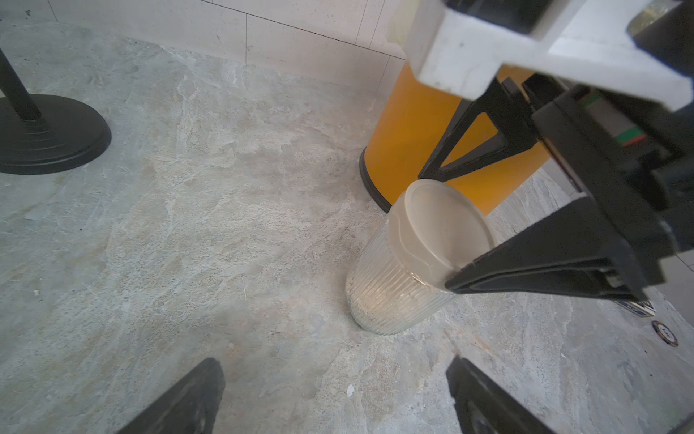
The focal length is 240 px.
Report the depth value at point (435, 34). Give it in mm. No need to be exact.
around 69 mm
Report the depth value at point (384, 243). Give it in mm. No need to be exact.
around 183 mm
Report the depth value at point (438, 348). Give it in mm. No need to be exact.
around 259 mm
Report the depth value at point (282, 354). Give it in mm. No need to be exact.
around 214 mm
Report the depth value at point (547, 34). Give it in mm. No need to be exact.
around 64 mm
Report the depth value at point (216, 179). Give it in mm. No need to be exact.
around 302 mm
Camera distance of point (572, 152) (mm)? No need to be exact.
around 104 mm
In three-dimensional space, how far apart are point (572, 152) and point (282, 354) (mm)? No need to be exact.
around 229 mm
